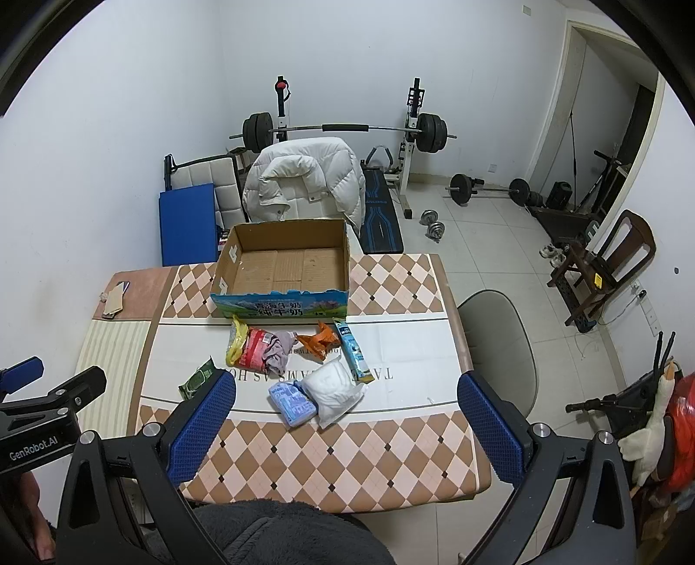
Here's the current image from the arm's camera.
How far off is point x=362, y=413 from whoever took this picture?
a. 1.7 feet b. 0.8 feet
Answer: a
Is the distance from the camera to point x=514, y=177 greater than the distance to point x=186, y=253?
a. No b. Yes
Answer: b
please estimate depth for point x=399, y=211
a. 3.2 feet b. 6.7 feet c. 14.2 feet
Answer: b
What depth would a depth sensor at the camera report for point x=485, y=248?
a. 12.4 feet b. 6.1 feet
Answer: b
